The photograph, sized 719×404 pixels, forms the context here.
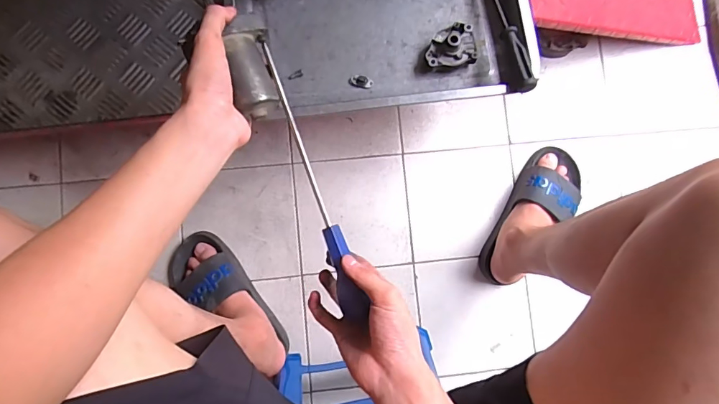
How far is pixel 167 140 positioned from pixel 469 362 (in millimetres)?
638

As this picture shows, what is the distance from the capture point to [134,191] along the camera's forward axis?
0.986 ft

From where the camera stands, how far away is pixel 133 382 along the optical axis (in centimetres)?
32.0

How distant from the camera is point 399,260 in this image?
29.56 inches

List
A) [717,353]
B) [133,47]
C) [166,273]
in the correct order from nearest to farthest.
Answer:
[717,353], [133,47], [166,273]

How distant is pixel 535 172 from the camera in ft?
2.377

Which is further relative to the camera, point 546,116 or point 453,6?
point 546,116

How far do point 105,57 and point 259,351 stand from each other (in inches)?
18.40

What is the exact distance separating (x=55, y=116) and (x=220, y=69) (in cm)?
35.4

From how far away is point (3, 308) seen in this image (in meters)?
0.243

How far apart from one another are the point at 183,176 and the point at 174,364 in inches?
6.37

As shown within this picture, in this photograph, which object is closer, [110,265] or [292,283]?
[110,265]

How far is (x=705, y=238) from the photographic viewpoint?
26.1 centimetres

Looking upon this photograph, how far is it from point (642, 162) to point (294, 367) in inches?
28.58

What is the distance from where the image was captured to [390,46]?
57.7cm

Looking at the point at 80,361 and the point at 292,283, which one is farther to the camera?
the point at 292,283

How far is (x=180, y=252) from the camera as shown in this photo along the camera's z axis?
28.31 inches

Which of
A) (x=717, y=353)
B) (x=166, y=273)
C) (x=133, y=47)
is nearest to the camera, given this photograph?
(x=717, y=353)

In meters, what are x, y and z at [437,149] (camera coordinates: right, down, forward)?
(0.144, -0.097, 0.772)

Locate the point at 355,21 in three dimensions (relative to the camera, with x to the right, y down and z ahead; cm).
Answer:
(-0.6, -25.3, 58.2)

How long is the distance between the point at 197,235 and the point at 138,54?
0.991 feet

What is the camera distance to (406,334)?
35.7 centimetres

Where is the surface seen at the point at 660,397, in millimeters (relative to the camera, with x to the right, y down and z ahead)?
(192, 124, 267)
